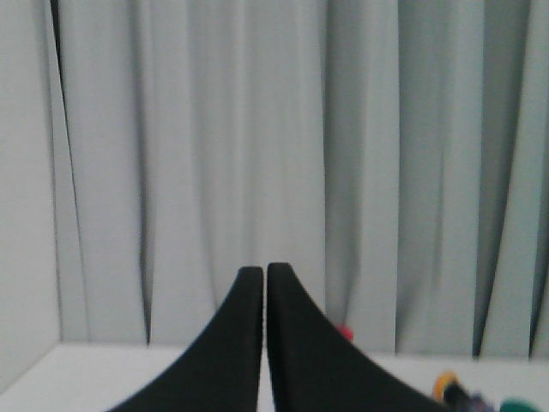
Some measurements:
- What's the camera depth reading for the point at 13,151? I need it in centimeters. Return JSON.
- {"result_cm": 56.6}
- Guess how far the point at 503,351 is from the lens. I need it in centimeters. Return JSON.
- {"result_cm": 65.6}
- Camera-to-point at 213,87 range? I need it in centimeters. Return JSON.
- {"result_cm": 62.6}
- How far off is the point at 377,251 from whoever took this picture? I need it in centimeters. Return JSON.
- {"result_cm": 63.1}
- Distance of the point at 89,188 from the lens? I need it in centimeters. Return JSON.
- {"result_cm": 63.9}
- please estimate depth for the point at 133,166
I need it in centimeters. Return JSON.
- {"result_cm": 64.1}
